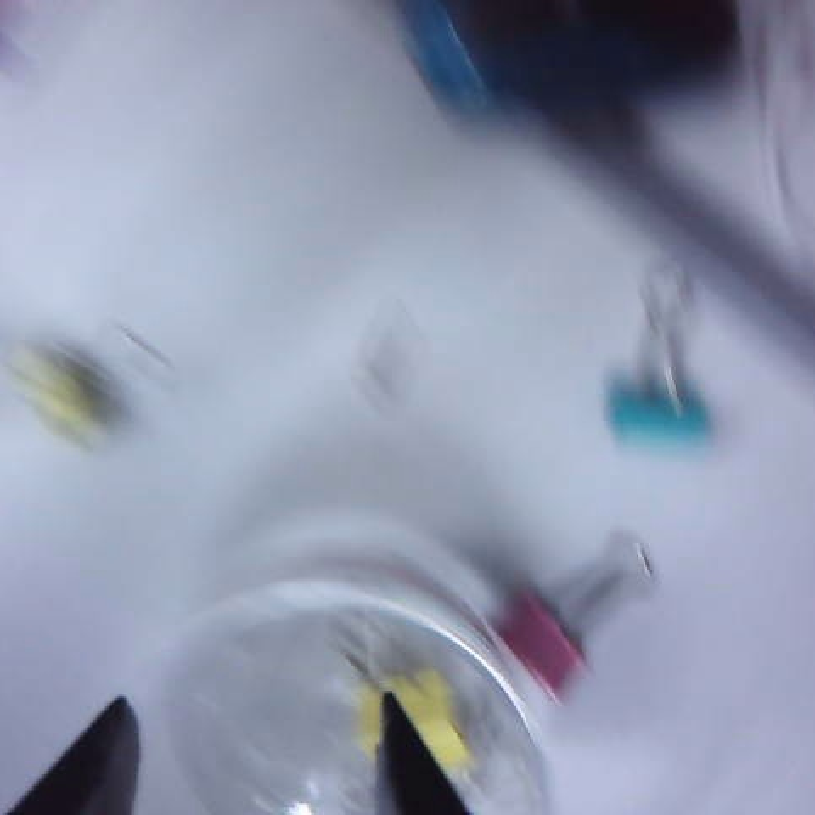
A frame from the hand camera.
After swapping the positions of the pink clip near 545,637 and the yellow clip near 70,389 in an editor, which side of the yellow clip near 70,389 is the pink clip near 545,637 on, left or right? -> left
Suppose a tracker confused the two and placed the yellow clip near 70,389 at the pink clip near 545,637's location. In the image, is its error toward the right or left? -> right
